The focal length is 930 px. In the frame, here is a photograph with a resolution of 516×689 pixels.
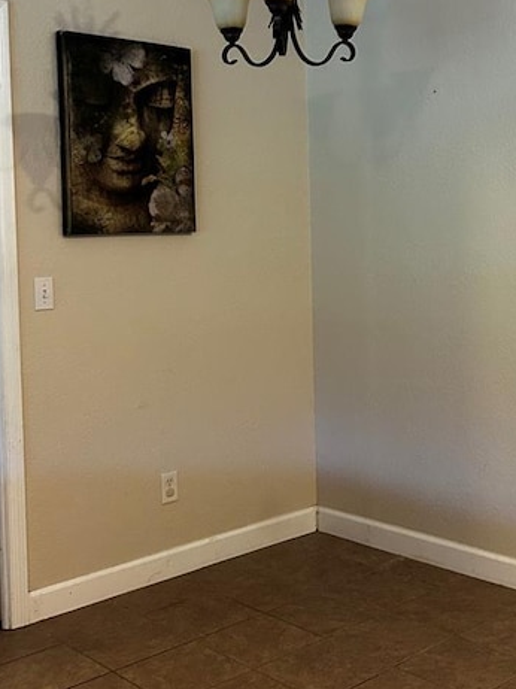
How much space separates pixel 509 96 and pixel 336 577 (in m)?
1.81

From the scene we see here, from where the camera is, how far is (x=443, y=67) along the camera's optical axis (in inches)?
127

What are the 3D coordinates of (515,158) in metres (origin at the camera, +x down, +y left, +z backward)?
(-0.63, -0.87, -3.04)

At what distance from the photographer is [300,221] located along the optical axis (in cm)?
383

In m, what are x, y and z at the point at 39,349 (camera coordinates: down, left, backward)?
(0.01, 0.71, -3.12)

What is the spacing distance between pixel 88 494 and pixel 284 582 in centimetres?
76

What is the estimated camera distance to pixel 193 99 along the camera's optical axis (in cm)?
343

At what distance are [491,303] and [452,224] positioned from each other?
1.06 feet

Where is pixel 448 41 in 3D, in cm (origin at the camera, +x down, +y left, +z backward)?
(-108, -68, -320)

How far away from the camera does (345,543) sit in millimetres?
3785

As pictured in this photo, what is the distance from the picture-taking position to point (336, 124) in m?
3.67

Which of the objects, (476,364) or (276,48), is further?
(476,364)

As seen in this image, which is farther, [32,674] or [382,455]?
[382,455]

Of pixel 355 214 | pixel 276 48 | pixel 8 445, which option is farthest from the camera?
pixel 355 214

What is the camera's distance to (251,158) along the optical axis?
3640mm

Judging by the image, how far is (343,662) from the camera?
9.10ft

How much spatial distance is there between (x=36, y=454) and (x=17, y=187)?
871 millimetres

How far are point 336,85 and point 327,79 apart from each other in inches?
2.3

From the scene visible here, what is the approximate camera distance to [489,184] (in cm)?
313

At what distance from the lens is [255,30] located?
3.62 meters

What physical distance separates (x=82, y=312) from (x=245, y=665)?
1.25 metres

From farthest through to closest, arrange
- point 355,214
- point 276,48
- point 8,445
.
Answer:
point 355,214 > point 8,445 > point 276,48
